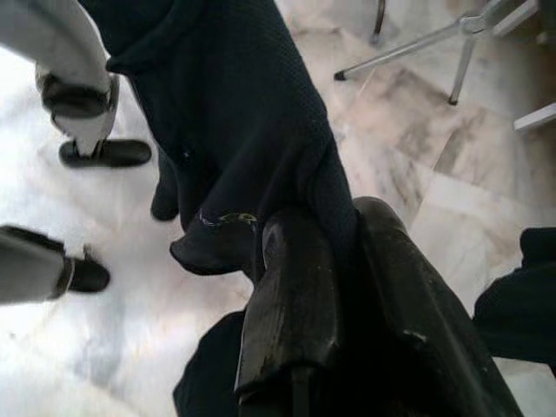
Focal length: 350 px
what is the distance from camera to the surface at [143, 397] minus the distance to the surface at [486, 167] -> -43.5 centimeters.
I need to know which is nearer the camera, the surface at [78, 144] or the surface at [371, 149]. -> The surface at [78, 144].
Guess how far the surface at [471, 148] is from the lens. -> 115.0 centimeters.
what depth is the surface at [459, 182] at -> 110.7 centimeters.
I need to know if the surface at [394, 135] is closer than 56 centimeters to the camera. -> No.
